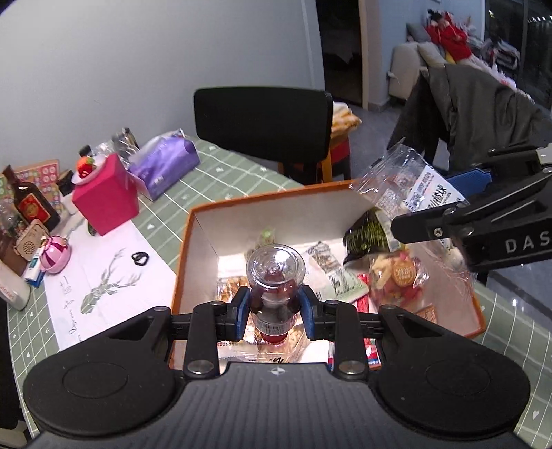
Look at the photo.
1. Is it the bag located at (407, 187) or the orange box located at (262, 202) that's closer to the camera? Answer in JSON.
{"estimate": "bag"}
2. Is it the surface at (334, 215) or the black chair located at (262, 121) that's closer to the camera? Answer in JSON.
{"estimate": "surface at (334, 215)"}
3. Is it the surface at (128, 169) or the surface at (73, 276) that's closer to the camera? Answer in JSON.
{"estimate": "surface at (73, 276)"}
4. Is it the surface at (337, 168) or the surface at (283, 159) that's closer to the camera? Answer in JSON.
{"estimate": "surface at (283, 159)"}
5. Is it the surface at (371, 178) or the surface at (281, 54) that's closer to the camera? Answer in JSON.
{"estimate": "surface at (371, 178)"}
6. How long would a straight line from the surface at (281, 54) to the black chair located at (262, 121) be? (in centimeters) Round it. Answer in JSON.
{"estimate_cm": 62}
